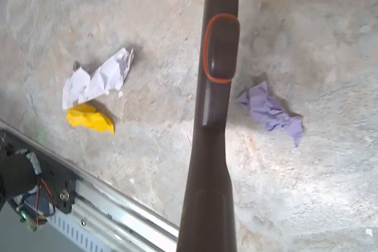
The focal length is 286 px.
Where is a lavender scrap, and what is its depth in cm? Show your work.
Pixel: (272, 111)
Endpoints: (249, 89), (300, 141)
Size in the image = √((300 - 249)² + (141 - 89)²) = 73 px
Physical size ≈ 6.8 cm
Depth = focal length · physical size / size in the image = 286 · 6.8 / 73 = 26.6 cm
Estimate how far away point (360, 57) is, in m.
0.235
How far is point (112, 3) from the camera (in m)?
0.350
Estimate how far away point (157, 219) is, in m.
0.380
